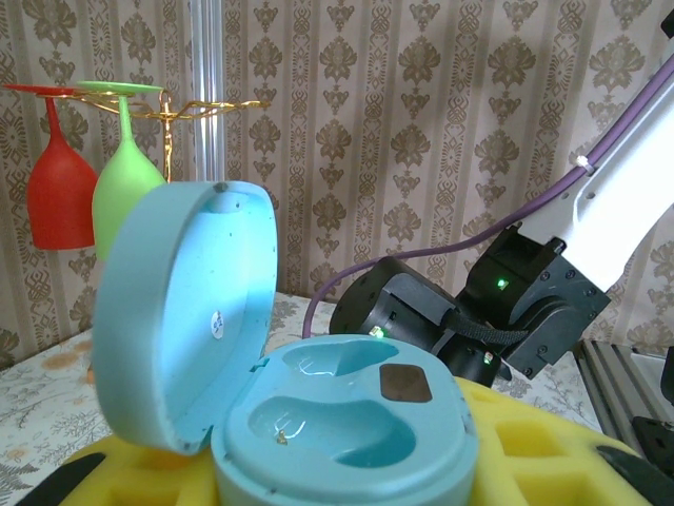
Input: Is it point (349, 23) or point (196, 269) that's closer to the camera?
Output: Point (196, 269) is closer.
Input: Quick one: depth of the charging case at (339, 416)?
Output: The charging case at (339, 416) sits about 2.6 inches away.
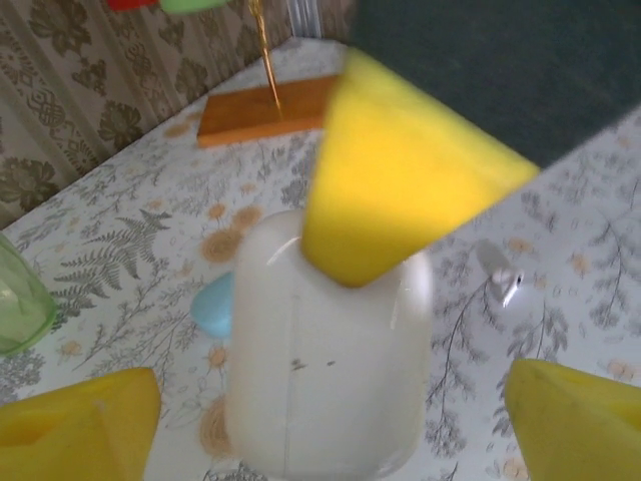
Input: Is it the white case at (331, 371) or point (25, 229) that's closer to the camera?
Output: The white case at (331, 371) is closer.
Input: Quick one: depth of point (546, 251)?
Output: Point (546, 251) sits about 12.7 inches away.
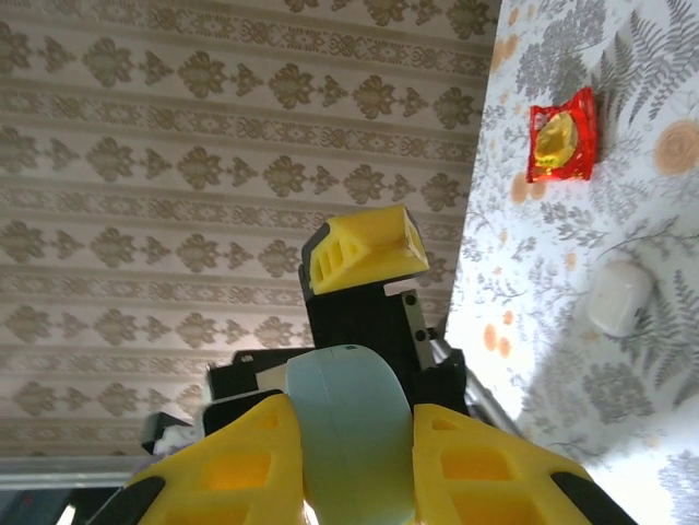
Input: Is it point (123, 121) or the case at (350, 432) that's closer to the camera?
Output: The case at (350, 432) is closer.
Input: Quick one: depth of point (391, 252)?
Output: Point (391, 252) sits about 6.3 inches away.
